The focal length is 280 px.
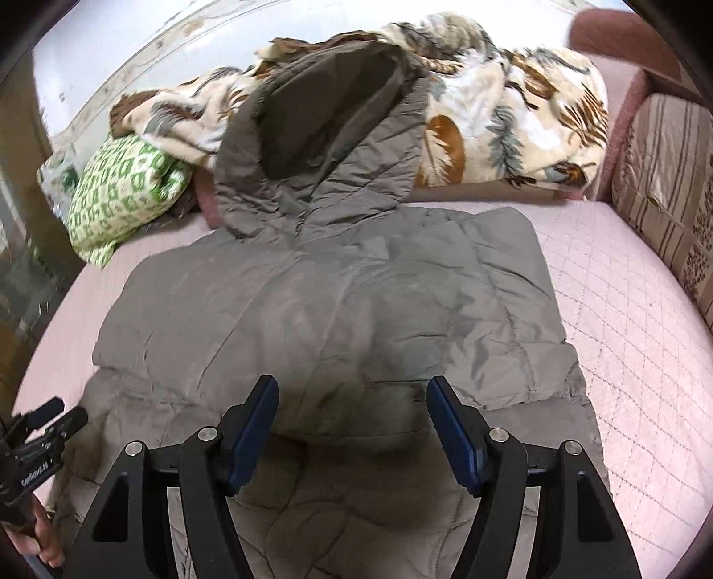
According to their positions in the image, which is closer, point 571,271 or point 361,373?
point 361,373

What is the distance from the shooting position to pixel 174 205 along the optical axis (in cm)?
48.9

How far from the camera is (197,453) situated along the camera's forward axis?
5.8 cm

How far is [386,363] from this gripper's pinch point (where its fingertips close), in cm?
2.7

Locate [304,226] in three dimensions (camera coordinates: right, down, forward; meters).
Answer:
(-0.060, -0.102, 0.331)

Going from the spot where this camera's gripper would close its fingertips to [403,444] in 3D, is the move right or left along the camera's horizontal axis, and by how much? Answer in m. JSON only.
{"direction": "right", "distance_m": 0.027}

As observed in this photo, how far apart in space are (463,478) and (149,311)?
262 millimetres

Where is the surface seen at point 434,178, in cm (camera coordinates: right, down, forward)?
(12.2, -19.1, 36.3)

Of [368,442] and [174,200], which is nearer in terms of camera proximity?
[368,442]

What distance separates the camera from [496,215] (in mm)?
228

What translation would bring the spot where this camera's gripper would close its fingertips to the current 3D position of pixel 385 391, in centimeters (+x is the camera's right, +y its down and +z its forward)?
(1.7, 0.8, 1.1)

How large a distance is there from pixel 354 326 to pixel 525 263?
15.3cm

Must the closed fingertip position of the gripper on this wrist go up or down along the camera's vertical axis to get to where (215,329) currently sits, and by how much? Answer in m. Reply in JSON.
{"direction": "up", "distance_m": 0.021}

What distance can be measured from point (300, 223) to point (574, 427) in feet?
1.185

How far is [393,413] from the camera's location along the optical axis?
0.441 ft

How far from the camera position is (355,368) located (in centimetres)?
14.9

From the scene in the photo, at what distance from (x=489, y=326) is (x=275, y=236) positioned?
0.871 feet

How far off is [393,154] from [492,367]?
26.9 cm

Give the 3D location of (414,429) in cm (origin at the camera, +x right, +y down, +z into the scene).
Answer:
(3.3, 6.4, 13.1)

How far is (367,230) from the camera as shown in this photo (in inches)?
11.93

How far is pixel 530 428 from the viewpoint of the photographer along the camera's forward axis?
0.440ft

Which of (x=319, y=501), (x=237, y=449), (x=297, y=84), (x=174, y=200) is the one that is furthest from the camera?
(x=174, y=200)

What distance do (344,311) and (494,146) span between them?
1.104 ft

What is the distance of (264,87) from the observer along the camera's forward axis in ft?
0.672

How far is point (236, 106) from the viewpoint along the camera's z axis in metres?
0.350

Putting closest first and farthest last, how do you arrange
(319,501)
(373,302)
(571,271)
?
(319,501) < (373,302) < (571,271)

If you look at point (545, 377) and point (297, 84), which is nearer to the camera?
point (545, 377)
